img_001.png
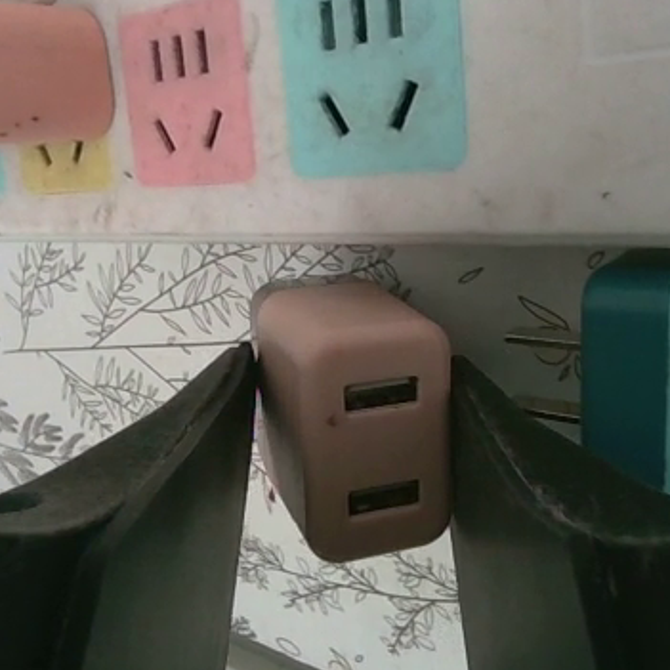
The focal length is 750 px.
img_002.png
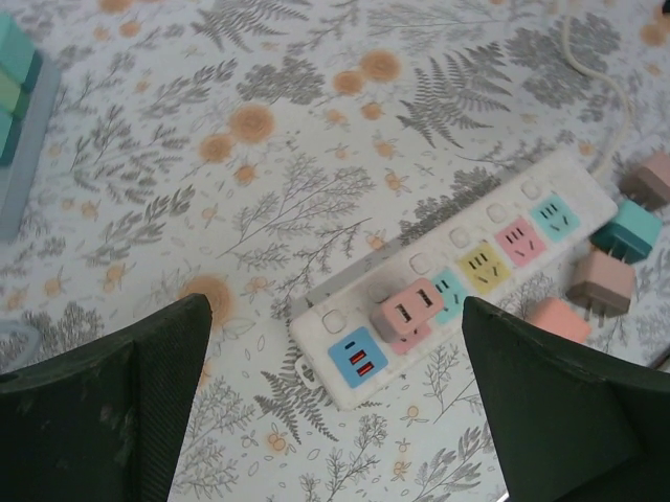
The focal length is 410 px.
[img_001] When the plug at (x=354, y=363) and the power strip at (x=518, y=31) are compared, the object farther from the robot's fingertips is the power strip.
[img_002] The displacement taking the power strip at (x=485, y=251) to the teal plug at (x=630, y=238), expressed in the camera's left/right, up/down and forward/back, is 0.14 m right, 0.01 m up and 0.02 m forward.
